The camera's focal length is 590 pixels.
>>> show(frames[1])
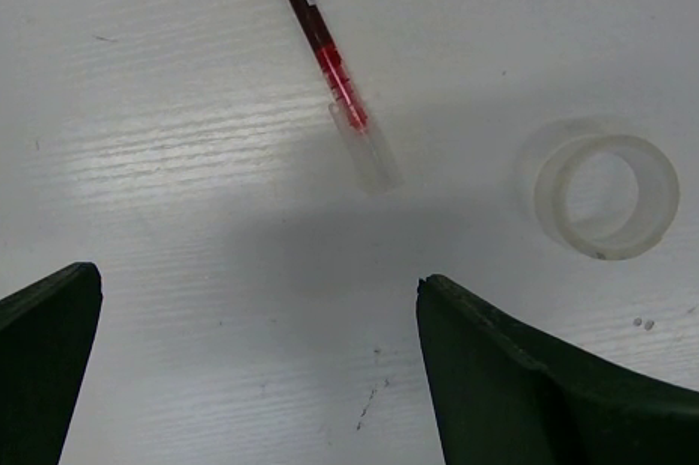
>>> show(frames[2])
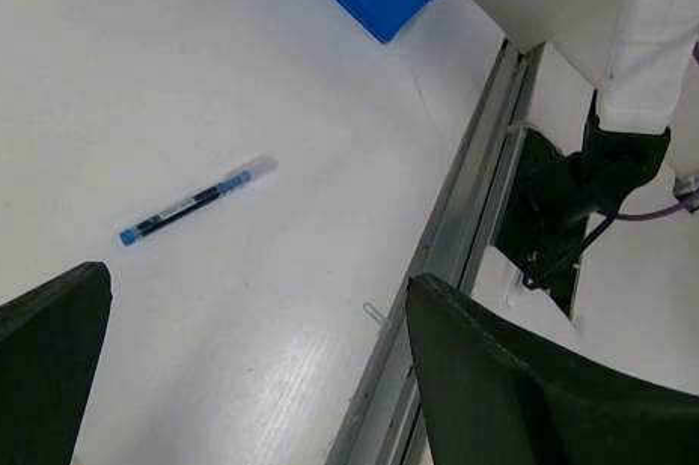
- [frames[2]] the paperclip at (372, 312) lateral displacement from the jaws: 78 millimetres to the right
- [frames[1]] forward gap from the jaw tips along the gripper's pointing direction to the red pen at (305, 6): 142 millimetres
